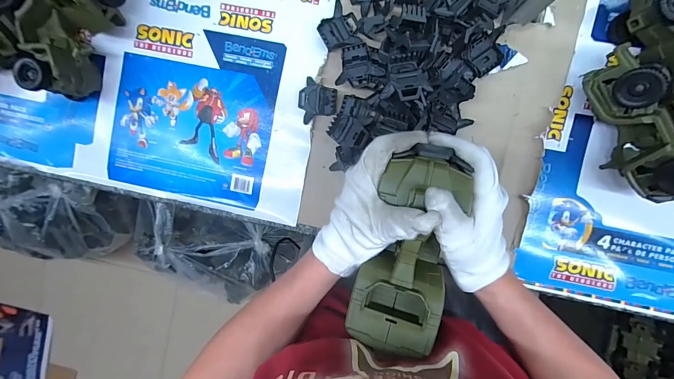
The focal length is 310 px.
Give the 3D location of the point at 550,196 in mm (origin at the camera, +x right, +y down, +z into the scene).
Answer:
(306, 10, 441)

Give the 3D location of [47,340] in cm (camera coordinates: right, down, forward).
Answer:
(-123.7, 64.4, 132.0)

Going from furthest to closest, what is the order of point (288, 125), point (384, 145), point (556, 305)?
point (556, 305), point (288, 125), point (384, 145)

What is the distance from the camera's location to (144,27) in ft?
1.589

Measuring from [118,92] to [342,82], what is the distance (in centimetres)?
36.5

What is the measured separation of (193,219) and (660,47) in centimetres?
106.5

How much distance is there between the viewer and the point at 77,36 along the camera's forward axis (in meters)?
0.487

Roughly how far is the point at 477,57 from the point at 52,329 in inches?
72.65

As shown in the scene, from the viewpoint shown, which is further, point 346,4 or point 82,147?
point 82,147

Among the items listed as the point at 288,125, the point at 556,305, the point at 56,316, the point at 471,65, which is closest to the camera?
the point at 471,65

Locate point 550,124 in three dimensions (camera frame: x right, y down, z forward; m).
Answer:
(0.296, -0.090, 0.429)

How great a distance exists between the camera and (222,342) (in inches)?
11.79

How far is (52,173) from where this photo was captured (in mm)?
511

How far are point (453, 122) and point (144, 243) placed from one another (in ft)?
3.073

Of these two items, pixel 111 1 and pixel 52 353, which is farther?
pixel 52 353

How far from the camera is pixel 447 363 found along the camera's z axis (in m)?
0.257

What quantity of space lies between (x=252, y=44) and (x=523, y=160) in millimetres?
433

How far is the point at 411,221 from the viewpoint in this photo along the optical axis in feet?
0.721

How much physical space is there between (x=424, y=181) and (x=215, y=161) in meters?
0.349

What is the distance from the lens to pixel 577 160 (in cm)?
43.7

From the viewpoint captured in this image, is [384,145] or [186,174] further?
[186,174]

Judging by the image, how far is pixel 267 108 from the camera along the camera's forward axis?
47.4cm

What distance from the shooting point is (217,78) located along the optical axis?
48.1 cm
